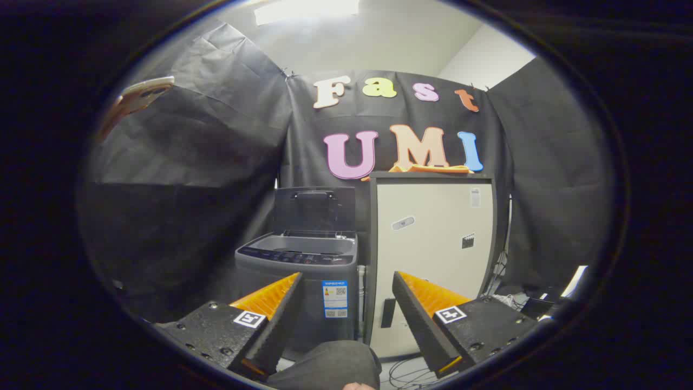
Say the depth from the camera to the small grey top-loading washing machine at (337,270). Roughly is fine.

405mm

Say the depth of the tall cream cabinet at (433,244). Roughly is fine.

383mm

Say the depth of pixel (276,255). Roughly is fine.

449mm

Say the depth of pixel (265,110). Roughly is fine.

710mm

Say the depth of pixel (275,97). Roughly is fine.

797mm

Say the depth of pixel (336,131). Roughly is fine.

939mm

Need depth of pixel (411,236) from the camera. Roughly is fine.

386mm

